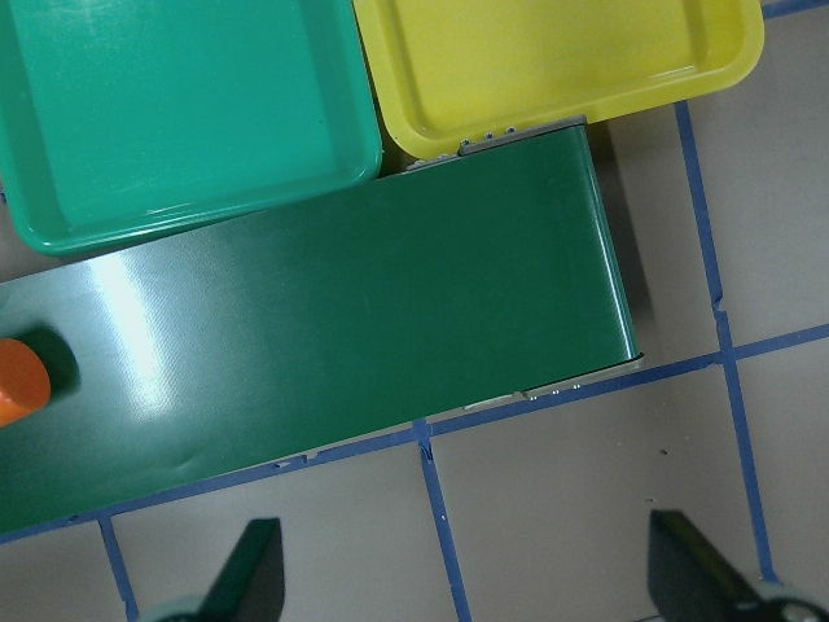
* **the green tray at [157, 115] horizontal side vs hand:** left
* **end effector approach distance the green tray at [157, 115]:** 280 millimetres
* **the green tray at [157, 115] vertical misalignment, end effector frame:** up 164 millimetres
